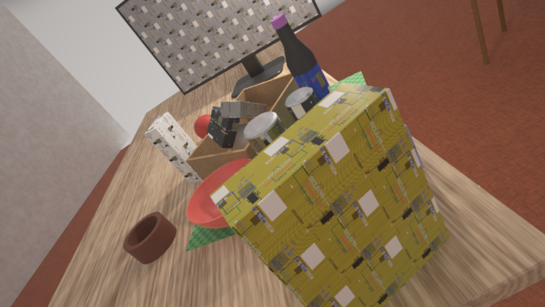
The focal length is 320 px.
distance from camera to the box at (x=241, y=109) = 68.5 centimeters
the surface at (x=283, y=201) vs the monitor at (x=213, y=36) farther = The monitor at (x=213, y=36)
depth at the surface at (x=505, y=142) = 144.4 centimeters
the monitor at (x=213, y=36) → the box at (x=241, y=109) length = 55.6 centimeters
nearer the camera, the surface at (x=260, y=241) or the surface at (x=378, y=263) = The surface at (x=260, y=241)
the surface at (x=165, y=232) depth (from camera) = 64.9 centimeters
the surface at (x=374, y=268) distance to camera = 31.5 centimeters
